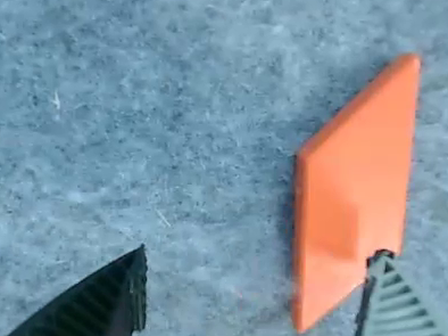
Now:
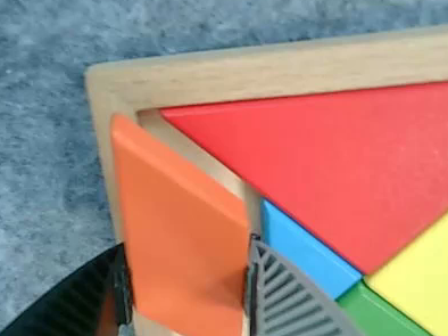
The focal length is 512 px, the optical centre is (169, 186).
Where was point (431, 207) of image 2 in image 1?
out of view
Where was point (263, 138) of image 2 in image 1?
out of view
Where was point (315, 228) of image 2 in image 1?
out of view
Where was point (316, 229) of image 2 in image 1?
out of view
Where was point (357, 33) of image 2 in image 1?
out of view
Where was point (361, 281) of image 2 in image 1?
out of view
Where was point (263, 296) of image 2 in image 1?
on the gripper
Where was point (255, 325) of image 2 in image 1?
on the gripper
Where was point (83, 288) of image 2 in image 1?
on the gripper
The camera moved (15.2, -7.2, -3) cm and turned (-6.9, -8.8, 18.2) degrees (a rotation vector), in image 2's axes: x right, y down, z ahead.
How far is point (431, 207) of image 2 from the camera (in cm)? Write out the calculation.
In image 1: out of view, so can't triangulate
Depth ≈ 12.2 cm
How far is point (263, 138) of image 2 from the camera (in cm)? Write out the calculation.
In image 1: out of view, so can't triangulate
Depth ≈ 11.7 cm
